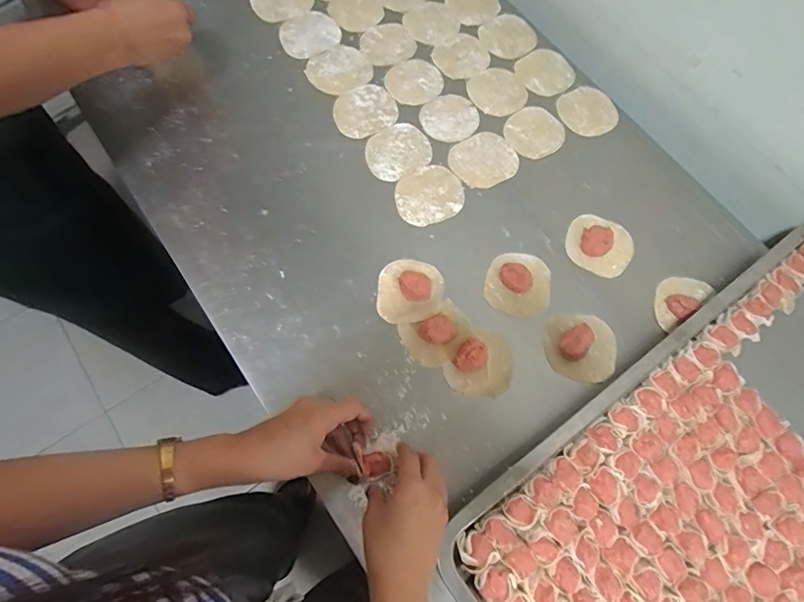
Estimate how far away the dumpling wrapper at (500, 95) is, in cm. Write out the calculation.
Endpoints: (467, 92), (528, 92)
Physical span ≈ 8.5 cm
Span in pixels = 528 − 467 = 61 px
Focal length ≈ 470 px
Depth = focal length × physical span / span in pixels = 470 × 8.5 / 61 = 65.5 cm
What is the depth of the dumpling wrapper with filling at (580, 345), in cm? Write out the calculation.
Endpoints: (544, 349), (617, 349)
Physical span ≈ 8.2 cm
Span in pixels = 617 − 544 = 73 px
Depth = focal length × physical span / span in pixels = 470 × 8.2 / 73 = 52.8 cm
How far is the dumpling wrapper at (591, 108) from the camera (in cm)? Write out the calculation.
Endpoints: (557, 112), (618, 112)
Physical span ≈ 8.4 cm
Span in pixels = 618 − 557 = 61 px
Depth = focal length × physical span / span in pixels = 470 × 8.4 / 61 = 64.7 cm
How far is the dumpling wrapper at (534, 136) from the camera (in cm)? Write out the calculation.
Endpoints: (514, 113), (554, 153)
Physical span ≈ 7.6 cm
Span in pixels = √((554 − 514)² + (153 − 113)²) = 57 px
Depth = focal length × physical span / span in pixels = 470 × 7.6 / 57 = 62.7 cm
